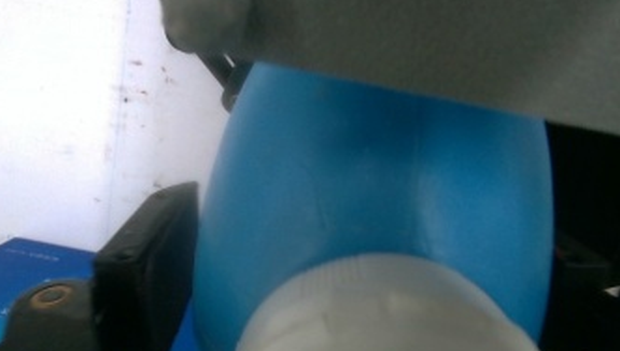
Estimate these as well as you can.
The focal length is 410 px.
Question: How far is the surface at (490,290) from where the picture was taken?
A: 101 mm
B: 145 mm
C: 70 mm
Answer: C

Question: How far is the surface at (127,336) located from the surface at (208,249)?
A: 22 mm
B: 5 mm
C: 10 mm
Answer: A

Question: Give the depth of the surface at (135,15) relative to the camera.
A: 577 mm
B: 1048 mm
C: 317 mm
D: 1905 mm
Answer: C

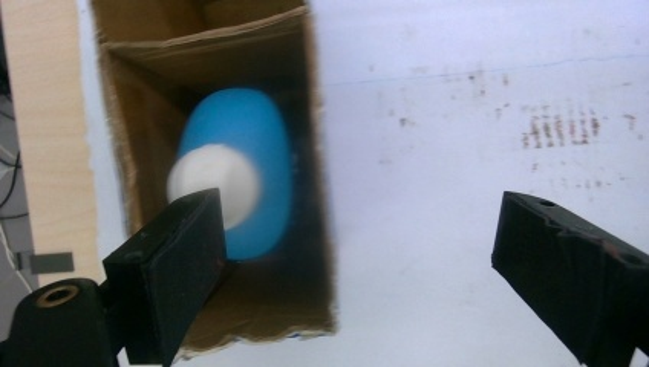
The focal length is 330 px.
Question: How far is the surface at (421,196) from where the picture was taken?
A: 152 mm
B: 660 mm
C: 316 mm
Answer: C

Question: How far is the surface at (516,136) located from the surface at (489,127)?
A: 8 mm
B: 5 mm
C: 28 mm
D: 15 mm
Answer: C

Question: Give the depth of the surface at (551,94) relative to the camera.
A: 310 mm
B: 156 mm
C: 79 mm
D: 40 mm
Answer: A

